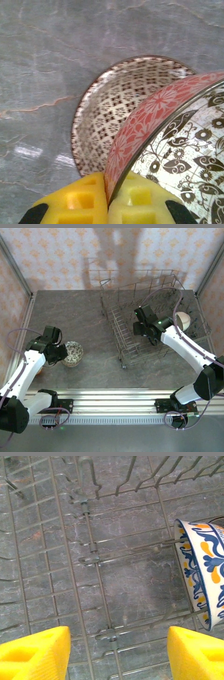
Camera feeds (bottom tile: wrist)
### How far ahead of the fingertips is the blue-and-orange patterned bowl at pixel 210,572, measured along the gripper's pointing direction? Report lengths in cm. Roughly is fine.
6 cm

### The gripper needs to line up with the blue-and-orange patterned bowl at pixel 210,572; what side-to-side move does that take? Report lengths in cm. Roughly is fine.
7 cm to the right

